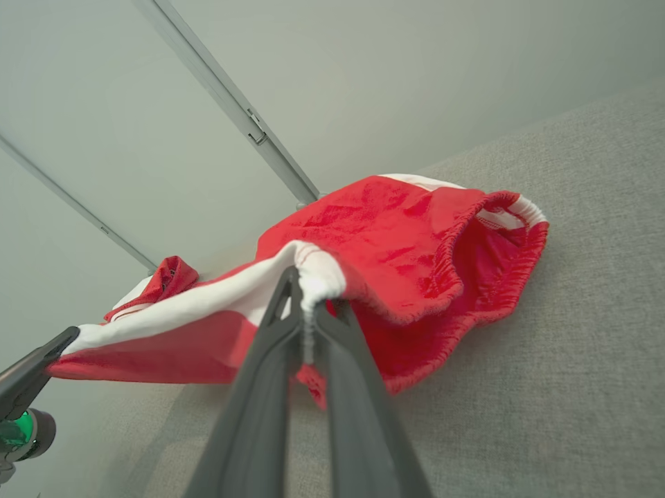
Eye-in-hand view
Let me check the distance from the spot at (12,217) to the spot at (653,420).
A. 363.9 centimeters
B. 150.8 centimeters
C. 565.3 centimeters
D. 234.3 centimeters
B. 150.8 centimeters

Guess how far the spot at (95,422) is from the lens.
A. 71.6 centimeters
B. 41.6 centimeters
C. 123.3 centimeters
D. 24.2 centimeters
B. 41.6 centimeters

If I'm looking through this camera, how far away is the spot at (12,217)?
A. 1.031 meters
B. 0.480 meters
A. 1.031 meters

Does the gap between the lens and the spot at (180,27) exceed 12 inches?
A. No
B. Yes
B. Yes

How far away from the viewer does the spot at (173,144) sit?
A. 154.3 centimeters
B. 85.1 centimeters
B. 85.1 centimeters

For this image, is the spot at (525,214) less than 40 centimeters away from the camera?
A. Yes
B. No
A. Yes

